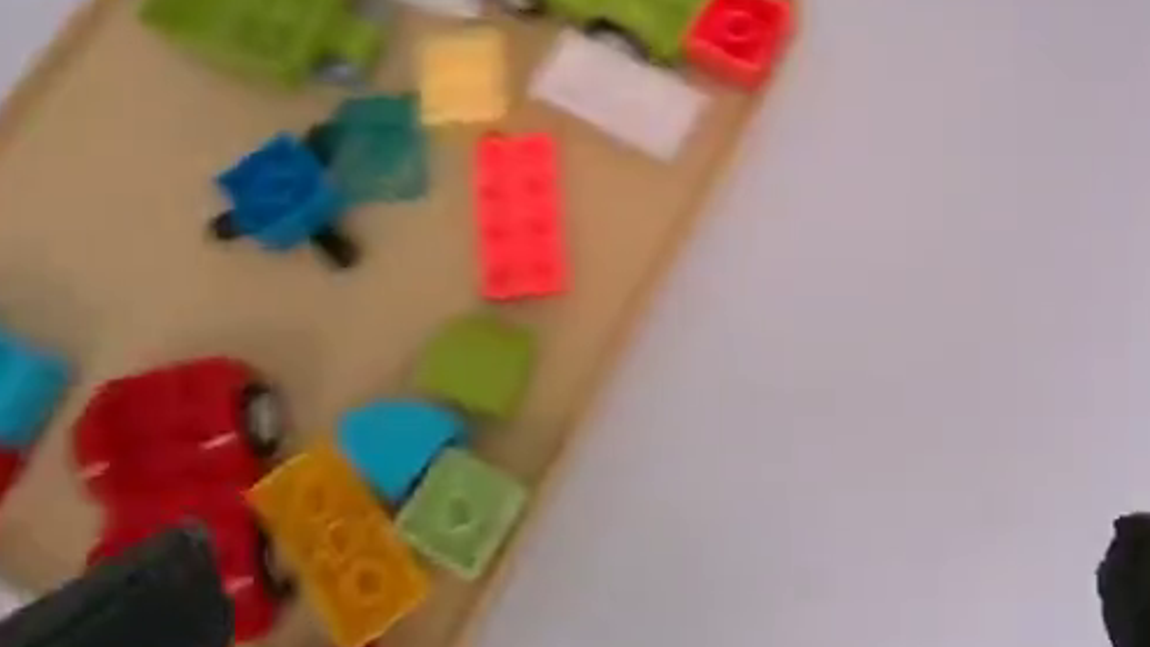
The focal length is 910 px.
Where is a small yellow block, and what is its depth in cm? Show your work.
Pixel: (357, 569)
Endpoints: (289, 459), (389, 625)
Size in the image = sqrt((389 - 289)**2 + (625 - 459)**2) = 194 px
Actual size ~ 6.4 cm
Depth = focal length * actual size / size in the image = 910 * 6.4 / 194 = 30.0 cm
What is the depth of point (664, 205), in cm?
35.8
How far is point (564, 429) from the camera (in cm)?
33.3
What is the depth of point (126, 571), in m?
0.08
